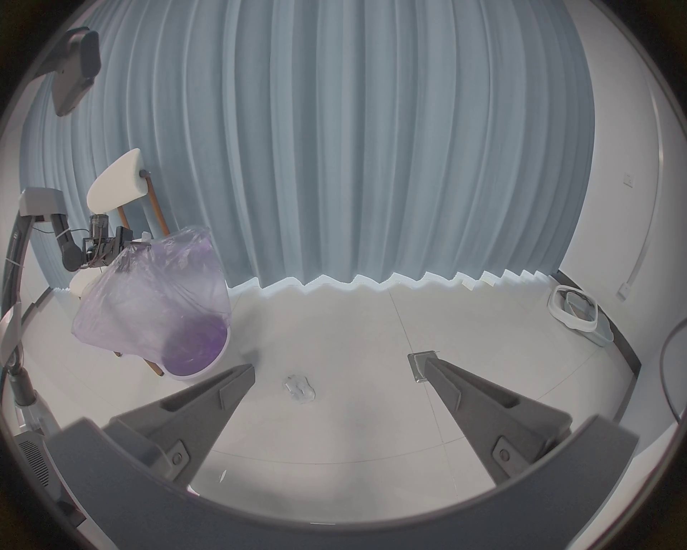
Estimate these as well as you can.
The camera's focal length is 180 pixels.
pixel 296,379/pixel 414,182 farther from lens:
pixel 414,182
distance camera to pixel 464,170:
63.9 cm
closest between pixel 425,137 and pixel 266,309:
pixel 425,137
